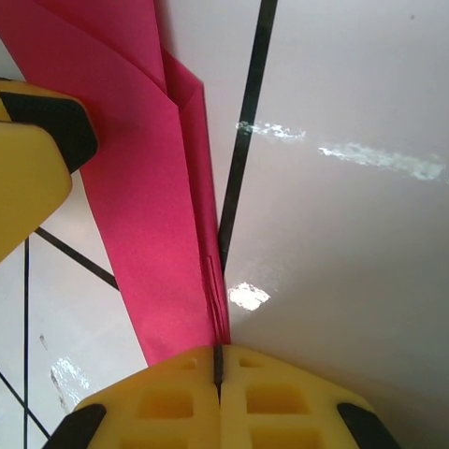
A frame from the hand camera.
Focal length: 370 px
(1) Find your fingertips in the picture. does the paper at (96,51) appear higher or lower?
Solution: The paper at (96,51) is higher in the picture.
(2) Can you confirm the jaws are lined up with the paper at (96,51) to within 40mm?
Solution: No.
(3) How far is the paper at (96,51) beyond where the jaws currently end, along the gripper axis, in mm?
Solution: The paper at (96,51): 38mm.
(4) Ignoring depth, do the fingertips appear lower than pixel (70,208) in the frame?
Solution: Yes.
